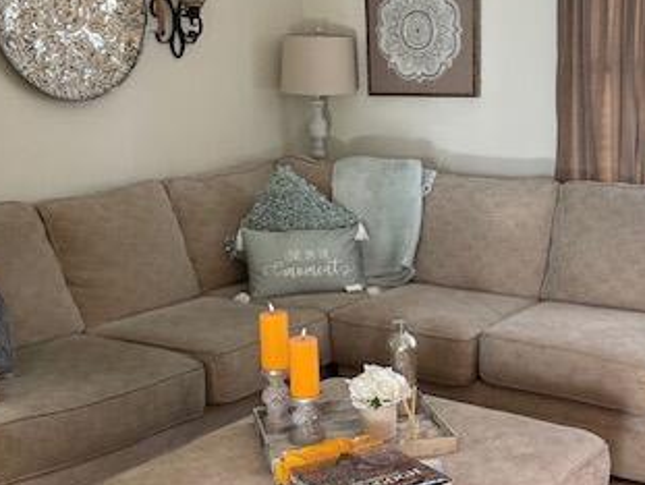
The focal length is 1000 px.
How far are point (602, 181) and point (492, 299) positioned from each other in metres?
0.67

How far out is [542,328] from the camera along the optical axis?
3.27m

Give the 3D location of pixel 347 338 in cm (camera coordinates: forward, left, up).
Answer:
(359, -9, -35)

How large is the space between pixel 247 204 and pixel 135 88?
623mm

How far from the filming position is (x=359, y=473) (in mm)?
2069

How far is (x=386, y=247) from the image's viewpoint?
13.2ft

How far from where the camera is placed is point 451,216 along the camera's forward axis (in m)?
3.98

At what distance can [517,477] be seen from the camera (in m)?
2.19

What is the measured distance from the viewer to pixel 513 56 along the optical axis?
13.5 feet

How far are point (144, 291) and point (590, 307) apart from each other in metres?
1.60

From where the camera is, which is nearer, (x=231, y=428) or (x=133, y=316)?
(x=231, y=428)

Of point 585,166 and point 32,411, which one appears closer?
point 32,411

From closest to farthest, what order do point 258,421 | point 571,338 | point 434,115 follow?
1. point 258,421
2. point 571,338
3. point 434,115

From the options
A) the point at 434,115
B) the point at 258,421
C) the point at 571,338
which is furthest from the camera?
the point at 434,115

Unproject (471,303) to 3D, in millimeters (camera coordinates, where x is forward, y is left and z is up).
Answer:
(3652, -549, -225)

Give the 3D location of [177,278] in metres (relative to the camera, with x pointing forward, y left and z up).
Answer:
(3.77, 0.53, -0.14)

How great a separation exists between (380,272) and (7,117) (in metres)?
1.49

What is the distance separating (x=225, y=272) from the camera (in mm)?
3983

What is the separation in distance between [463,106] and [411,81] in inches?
10.8

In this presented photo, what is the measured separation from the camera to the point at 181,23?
4146 millimetres

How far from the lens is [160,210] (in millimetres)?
3796

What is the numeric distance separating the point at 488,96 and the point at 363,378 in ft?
7.18

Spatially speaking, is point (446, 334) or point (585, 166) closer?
point (446, 334)
